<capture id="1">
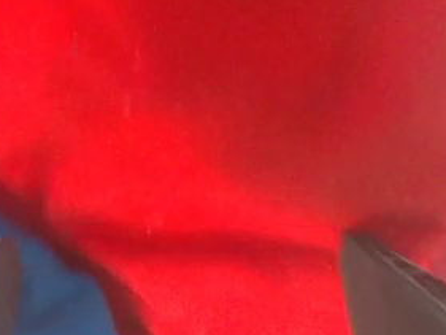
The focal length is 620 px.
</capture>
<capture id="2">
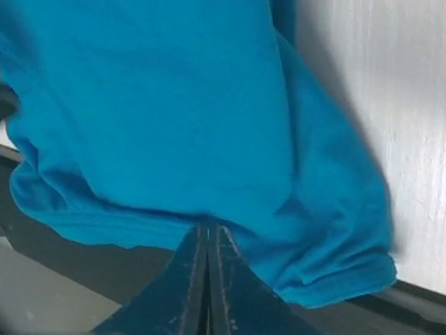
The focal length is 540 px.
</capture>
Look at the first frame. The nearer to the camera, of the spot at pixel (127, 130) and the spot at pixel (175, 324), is the spot at pixel (127, 130).
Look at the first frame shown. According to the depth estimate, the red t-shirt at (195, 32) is 13.0 centimetres from the camera.
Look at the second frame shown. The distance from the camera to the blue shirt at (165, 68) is 23.0 centimetres.
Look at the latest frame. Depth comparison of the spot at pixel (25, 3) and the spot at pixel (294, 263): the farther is the spot at pixel (294, 263).
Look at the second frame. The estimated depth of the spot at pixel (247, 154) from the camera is 25.0 centimetres.
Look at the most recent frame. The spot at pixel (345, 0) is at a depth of 21.3 centimetres.
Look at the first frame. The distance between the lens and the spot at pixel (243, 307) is 16.9 centimetres.
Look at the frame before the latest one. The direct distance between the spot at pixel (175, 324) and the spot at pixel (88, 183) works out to 4.9 centimetres.
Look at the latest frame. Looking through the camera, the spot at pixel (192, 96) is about 23.5 centimetres away.
